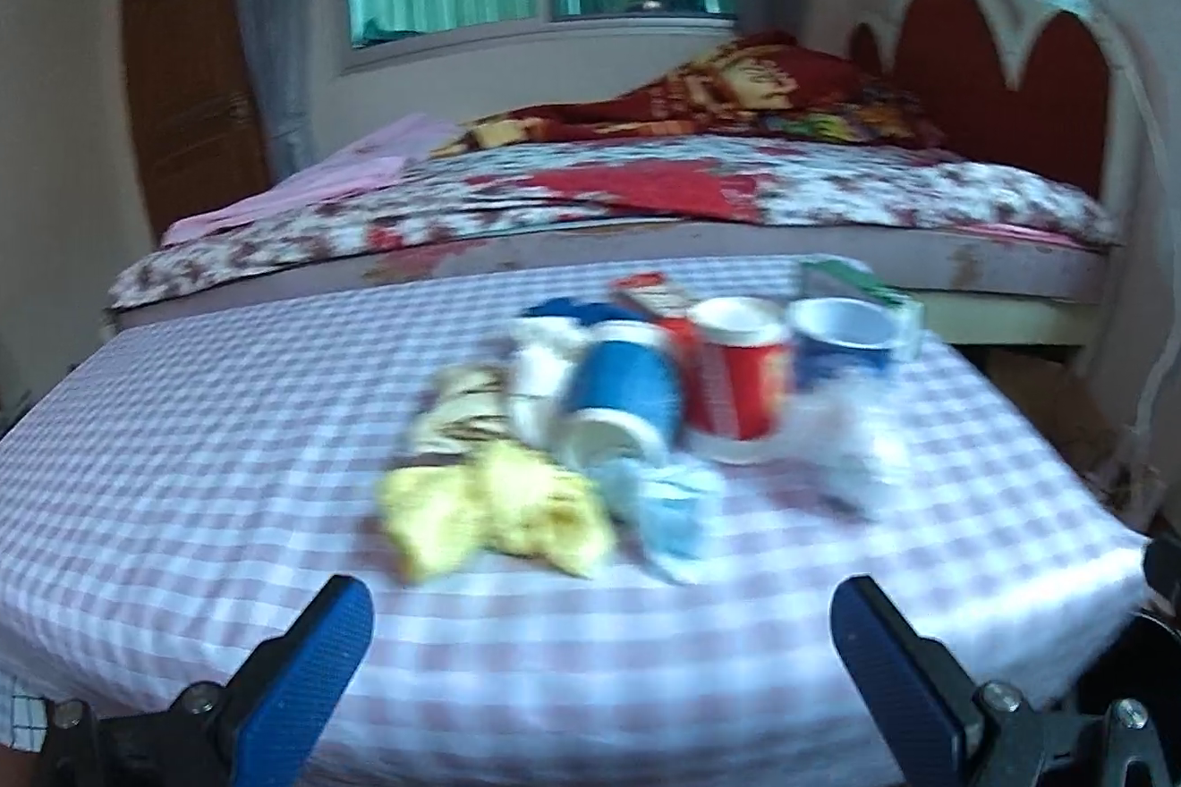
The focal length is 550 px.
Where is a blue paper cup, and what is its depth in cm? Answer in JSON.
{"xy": [624, 393], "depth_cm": 28.8}
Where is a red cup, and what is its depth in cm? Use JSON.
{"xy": [744, 357], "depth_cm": 28.5}
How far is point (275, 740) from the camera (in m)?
0.069
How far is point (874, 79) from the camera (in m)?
1.253
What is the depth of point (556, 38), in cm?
169.1
